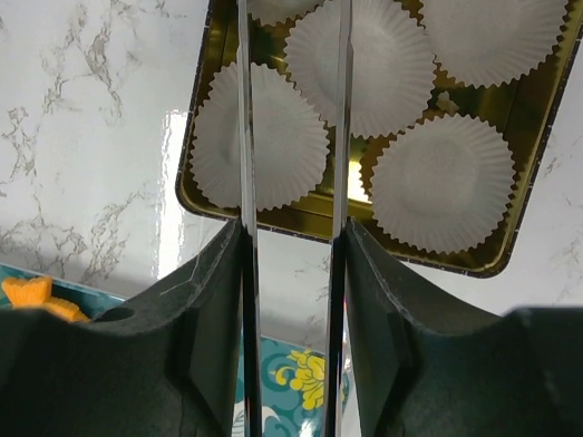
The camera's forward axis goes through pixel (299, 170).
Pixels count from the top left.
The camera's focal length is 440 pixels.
Q: Give the coordinates of the white paper cup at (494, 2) relative to where the fingertips meet when the gripper is closed, in inches, camera axes x right, y down, z forward.
A: 3.9, -4.1, 2.6
